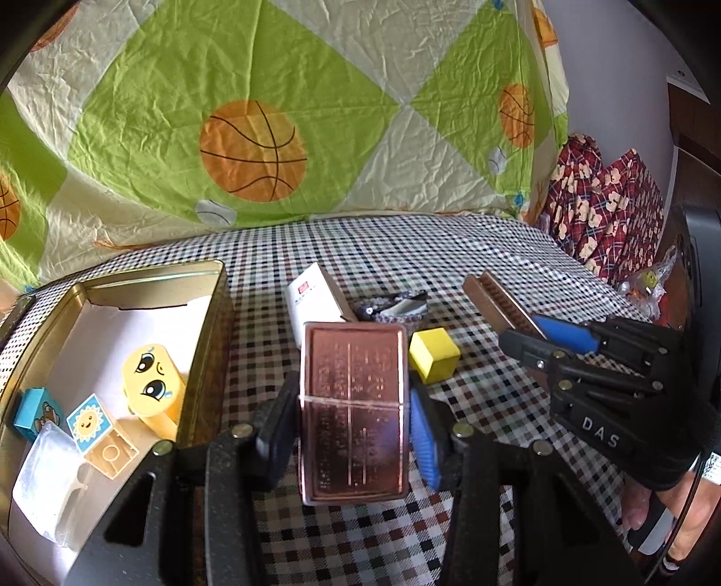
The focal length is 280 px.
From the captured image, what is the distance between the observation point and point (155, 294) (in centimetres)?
22.3

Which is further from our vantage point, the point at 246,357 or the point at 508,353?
the point at 246,357

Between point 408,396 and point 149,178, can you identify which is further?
point 149,178

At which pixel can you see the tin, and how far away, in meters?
(212,325), 0.164 meters

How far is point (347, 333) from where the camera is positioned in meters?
0.105

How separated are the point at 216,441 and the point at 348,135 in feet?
1.366

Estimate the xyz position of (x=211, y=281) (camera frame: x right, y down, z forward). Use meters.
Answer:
(-0.129, -0.024, 0.227)

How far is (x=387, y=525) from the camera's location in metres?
0.109

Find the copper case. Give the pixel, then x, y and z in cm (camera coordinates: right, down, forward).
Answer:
(354, 406), at (0.1, 3.6, 9.7)

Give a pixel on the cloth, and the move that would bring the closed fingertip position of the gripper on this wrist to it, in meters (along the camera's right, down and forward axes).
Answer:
[451, 253], offset (0.145, -0.116, 0.249)

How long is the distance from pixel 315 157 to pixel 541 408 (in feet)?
1.342

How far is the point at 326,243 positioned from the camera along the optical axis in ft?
1.225

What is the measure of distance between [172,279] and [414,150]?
410 millimetres

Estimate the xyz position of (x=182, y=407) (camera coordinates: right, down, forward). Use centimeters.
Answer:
(-7.8, 4.6, 10.3)

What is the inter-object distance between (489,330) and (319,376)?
0.202m

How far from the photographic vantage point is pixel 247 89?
260 mm

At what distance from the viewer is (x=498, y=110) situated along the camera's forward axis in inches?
15.67

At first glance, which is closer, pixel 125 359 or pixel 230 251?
pixel 125 359

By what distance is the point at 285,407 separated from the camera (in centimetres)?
9.0

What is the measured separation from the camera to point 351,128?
0.350 m
